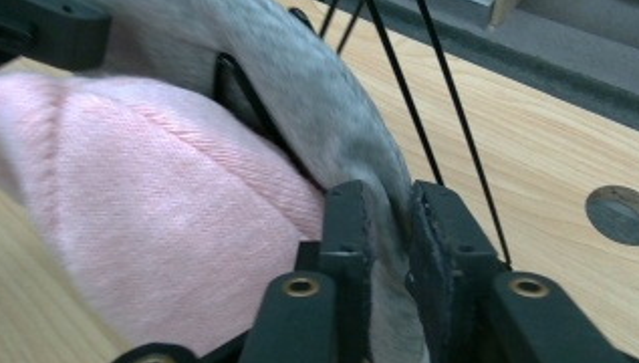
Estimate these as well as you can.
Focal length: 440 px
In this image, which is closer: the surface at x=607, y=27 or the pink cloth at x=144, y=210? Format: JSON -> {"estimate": "pink cloth at x=144, y=210"}
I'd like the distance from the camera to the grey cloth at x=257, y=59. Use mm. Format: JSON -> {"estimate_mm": 102}
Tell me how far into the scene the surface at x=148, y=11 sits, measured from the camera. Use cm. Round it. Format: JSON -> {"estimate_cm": 13}
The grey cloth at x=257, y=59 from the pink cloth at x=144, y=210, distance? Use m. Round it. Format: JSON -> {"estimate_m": 0.05}
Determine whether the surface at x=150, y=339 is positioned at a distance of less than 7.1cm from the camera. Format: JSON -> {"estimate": false}
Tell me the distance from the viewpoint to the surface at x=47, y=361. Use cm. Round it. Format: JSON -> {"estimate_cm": 27}
